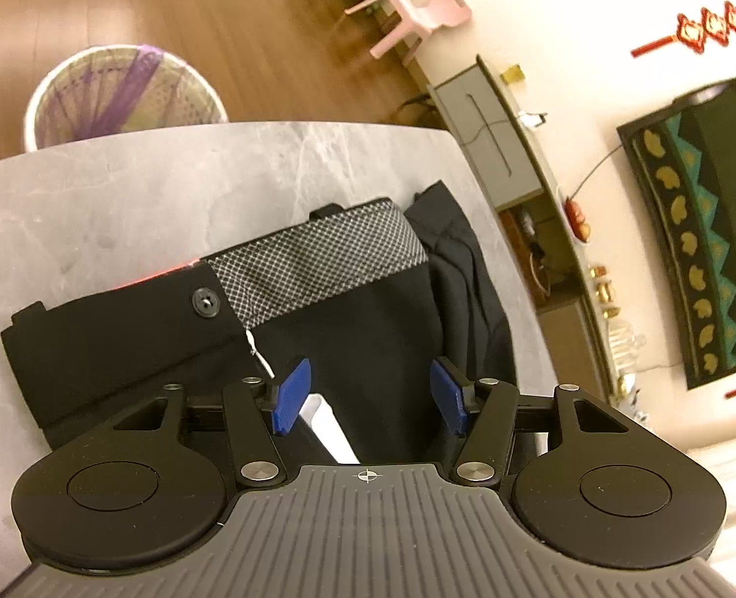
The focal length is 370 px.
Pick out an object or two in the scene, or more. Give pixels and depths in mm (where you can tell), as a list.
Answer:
- grey marble table (143, 194): 158 mm
- white label strip (332, 429)
- white mesh waste bin (118, 96)
- black button (205, 303): 160 mm
- low grey cabinet (490, 130): 1390 mm

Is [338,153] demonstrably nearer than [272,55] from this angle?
Yes

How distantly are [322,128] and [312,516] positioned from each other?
296 mm

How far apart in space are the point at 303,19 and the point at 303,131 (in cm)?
145.8

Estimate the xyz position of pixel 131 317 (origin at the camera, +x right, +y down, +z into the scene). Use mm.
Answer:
(-101, 9, 133)

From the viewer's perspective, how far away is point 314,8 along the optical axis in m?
1.317

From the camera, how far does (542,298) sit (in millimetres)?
1556

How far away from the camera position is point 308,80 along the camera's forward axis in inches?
44.60

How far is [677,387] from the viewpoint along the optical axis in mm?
1524

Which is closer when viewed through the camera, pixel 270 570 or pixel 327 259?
pixel 270 570

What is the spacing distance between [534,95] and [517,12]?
0.484m

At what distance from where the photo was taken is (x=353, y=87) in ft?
4.404

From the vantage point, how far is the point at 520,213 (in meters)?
1.554

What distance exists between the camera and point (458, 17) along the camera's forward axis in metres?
1.500

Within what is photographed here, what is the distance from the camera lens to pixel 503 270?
50.7cm

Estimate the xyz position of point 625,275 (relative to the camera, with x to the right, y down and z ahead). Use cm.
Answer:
(132.9, -10.7, 155.7)

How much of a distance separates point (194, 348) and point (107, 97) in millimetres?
461

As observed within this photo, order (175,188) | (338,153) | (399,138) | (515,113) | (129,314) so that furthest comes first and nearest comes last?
(515,113) → (399,138) → (338,153) → (175,188) → (129,314)
